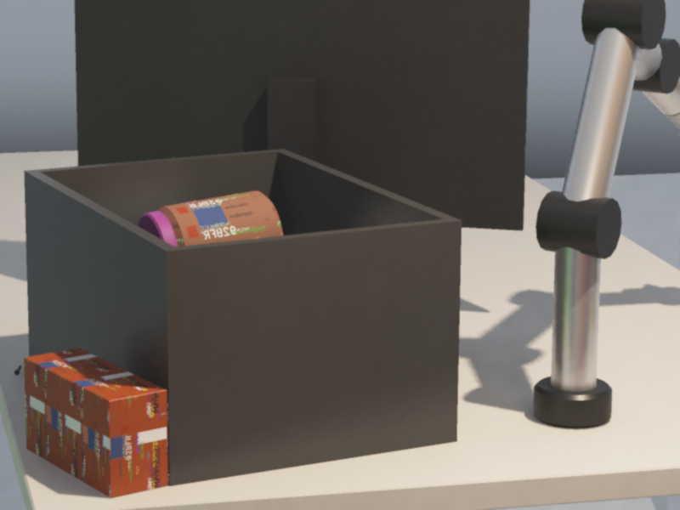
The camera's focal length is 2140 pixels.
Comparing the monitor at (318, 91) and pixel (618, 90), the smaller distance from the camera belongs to pixel (618, 90).
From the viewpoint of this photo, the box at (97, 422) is 6.3 feet away.
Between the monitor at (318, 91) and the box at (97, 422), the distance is 2.2 feet.
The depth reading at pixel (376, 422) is 6.7 feet.
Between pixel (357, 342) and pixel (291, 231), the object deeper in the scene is pixel (291, 231).
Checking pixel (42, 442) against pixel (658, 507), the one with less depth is pixel (42, 442).
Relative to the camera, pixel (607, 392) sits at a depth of 7.0 feet.
